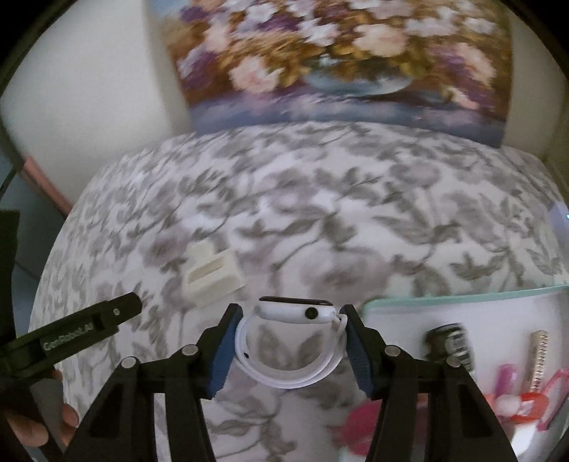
Please tell me the depth of the white smartwatch near (294, 310) as seen from the camera.
(A) 59 millimeters
(B) 96 millimeters
(C) 157 millimeters
(D) 257 millimeters
(B) 96 millimeters
Please tell me the depth of the point at (339, 430) as seen from the camera.
(A) 236 millimeters
(B) 121 millimeters
(C) 463 millimeters
(D) 908 millimeters
(B) 121 millimeters
Give the depth of the flowered blanket near (319, 220) relative to the camera.
(A) 351 millimeters
(B) 212 millimeters
(B) 212 millimeters
